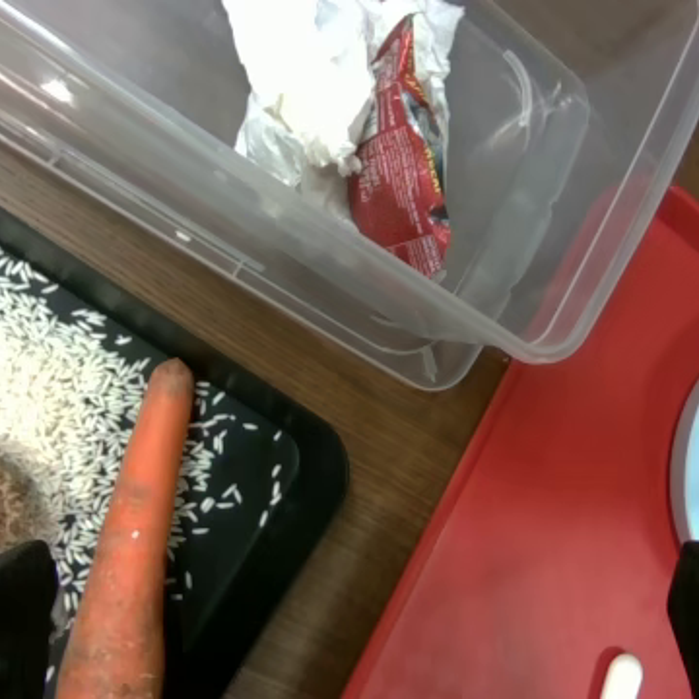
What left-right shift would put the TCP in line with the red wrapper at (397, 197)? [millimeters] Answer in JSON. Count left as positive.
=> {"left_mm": -11}
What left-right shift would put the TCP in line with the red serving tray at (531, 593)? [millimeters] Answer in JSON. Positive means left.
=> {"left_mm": -83}
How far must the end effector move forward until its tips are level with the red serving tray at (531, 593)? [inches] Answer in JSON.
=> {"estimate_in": 6.5}
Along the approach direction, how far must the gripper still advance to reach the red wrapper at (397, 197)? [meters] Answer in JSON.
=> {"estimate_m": 0.179}
